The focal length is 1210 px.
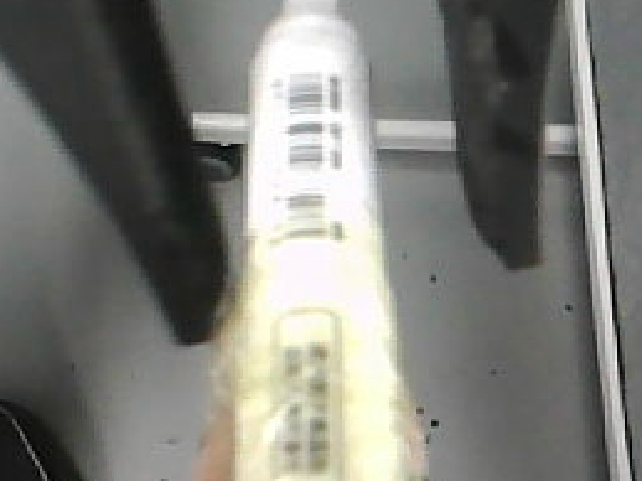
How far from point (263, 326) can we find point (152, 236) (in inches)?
0.66

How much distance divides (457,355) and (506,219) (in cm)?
103.7

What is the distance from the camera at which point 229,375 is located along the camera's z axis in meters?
0.12

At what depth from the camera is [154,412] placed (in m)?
1.12

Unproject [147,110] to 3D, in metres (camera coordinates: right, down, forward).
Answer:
(-0.017, -0.013, 0.120)

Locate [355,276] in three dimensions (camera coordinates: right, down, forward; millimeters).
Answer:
(3, 4, 119)

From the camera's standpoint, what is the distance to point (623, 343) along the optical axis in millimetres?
702

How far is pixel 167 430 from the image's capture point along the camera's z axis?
43.91 inches

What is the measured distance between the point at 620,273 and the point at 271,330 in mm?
621

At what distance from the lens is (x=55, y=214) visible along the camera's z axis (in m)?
1.20

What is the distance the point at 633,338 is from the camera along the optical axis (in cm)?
68.0

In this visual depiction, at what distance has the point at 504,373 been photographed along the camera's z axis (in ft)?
3.77

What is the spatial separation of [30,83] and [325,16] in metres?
0.04

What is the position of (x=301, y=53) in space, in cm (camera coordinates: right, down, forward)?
(-0.2, -2.1, 13.8)

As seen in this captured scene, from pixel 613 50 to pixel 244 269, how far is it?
64.4cm

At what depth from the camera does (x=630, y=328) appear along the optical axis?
685 mm

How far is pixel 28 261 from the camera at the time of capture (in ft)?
3.86

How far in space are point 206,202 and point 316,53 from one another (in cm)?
2.3
